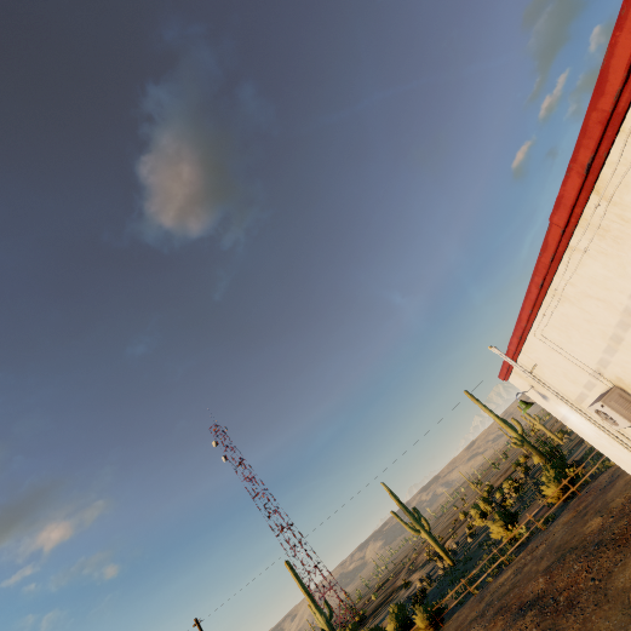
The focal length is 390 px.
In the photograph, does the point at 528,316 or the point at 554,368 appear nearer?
the point at 528,316

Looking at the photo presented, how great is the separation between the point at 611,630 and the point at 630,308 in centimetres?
781

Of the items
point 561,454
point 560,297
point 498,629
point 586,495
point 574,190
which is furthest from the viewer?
point 561,454

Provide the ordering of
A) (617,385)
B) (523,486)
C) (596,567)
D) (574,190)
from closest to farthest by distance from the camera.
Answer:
1. (574,190)
2. (617,385)
3. (596,567)
4. (523,486)

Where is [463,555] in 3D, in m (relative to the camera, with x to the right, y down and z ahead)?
(14.70, 24.00, 38.24)

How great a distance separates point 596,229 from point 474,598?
22912 mm

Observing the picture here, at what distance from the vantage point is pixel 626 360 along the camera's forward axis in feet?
19.2

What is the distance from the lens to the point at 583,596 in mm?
10251

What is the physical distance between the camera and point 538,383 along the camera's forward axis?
30.3 ft

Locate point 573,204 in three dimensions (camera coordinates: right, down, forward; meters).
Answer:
(2.67, -1.14, 4.17)

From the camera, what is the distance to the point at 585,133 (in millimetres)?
3464

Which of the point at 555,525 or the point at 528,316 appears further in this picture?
the point at 555,525

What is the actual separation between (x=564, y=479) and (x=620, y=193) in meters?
23.0

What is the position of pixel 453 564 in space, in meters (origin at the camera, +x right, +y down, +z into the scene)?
(12.78, 23.23, 35.51)

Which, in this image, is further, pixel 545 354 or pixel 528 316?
pixel 545 354

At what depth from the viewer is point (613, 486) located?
15969mm

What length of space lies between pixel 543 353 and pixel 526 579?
12.5 metres

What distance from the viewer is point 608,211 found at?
13.2ft

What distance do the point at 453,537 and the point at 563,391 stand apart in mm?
77908

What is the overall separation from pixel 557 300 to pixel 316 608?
3604cm

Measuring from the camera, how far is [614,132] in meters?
3.30

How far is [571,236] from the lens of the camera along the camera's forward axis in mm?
4653

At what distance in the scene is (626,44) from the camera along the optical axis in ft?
8.98
